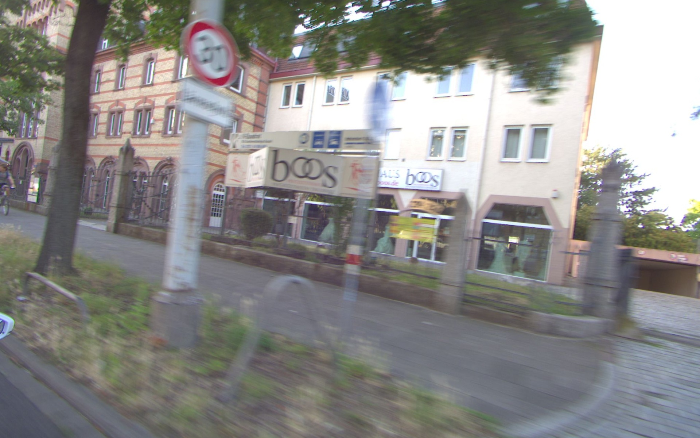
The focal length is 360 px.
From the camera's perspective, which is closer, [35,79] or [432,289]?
[432,289]

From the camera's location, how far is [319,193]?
9.32m

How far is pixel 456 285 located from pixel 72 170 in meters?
6.09

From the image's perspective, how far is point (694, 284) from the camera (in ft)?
81.3

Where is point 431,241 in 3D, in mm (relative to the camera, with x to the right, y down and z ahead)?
(1445, 216, 6519)

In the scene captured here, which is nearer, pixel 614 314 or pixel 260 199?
pixel 614 314

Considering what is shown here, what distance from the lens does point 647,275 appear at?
3211 centimetres

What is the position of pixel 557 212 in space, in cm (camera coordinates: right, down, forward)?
(855, -65, 1492)

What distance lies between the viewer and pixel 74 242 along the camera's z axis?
5.34 metres

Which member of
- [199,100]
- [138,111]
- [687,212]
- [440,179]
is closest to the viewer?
[199,100]

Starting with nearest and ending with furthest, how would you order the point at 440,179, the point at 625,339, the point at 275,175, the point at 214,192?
the point at 625,339 → the point at 275,175 → the point at 440,179 → the point at 214,192

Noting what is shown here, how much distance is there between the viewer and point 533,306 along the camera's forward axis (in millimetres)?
6290

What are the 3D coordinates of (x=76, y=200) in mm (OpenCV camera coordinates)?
(-3999, -390, 5220)

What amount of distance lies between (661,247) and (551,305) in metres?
26.6

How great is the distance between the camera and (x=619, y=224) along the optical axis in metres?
5.90

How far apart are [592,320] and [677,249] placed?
92.0ft

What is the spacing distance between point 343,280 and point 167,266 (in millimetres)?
3763

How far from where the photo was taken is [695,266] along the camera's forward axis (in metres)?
24.1

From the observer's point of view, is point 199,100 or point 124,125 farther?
point 124,125

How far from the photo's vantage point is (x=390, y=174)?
18.8 metres

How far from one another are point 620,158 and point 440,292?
3753mm

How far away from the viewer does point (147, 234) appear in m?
11.1

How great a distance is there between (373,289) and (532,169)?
11827mm
